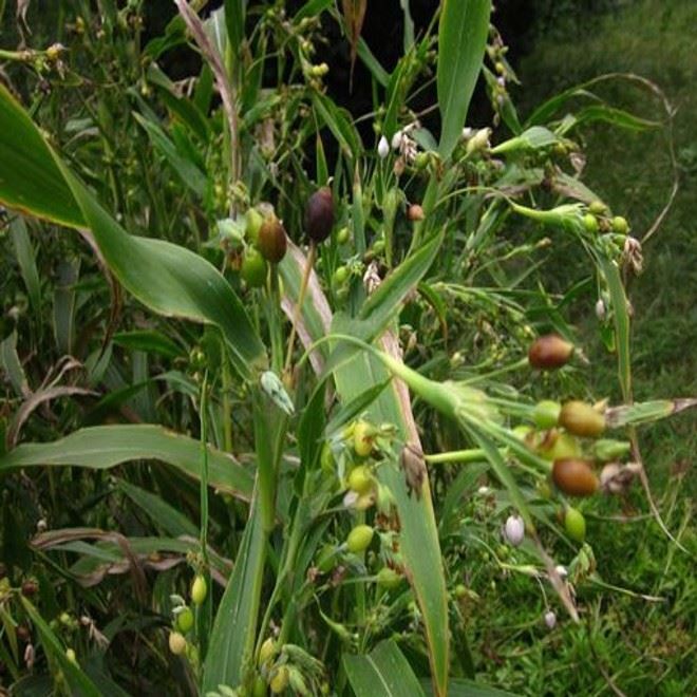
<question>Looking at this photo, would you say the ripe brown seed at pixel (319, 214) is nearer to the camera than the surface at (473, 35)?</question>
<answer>yes</answer>
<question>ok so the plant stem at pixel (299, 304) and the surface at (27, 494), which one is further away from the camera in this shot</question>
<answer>surface at (27, 494)</answer>
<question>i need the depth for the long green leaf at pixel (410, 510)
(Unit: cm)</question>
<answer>39.3</answer>
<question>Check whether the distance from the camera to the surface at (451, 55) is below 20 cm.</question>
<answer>no</answer>
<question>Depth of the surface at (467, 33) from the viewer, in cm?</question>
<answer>47.5</answer>
